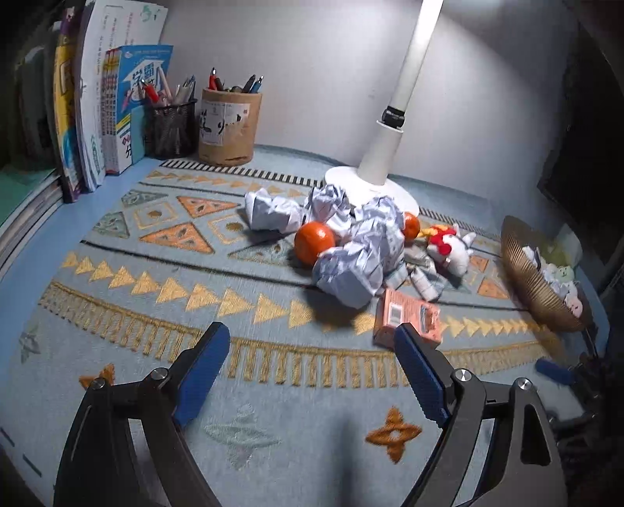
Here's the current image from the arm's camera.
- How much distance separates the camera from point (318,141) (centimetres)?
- ~40.2 centimetres.
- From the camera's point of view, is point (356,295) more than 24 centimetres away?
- No.
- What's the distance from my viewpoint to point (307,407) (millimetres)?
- ~133 millimetres.
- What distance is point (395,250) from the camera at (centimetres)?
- ~20.7 centimetres.
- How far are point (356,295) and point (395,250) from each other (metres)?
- ~0.065 metres.
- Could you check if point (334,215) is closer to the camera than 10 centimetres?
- No.
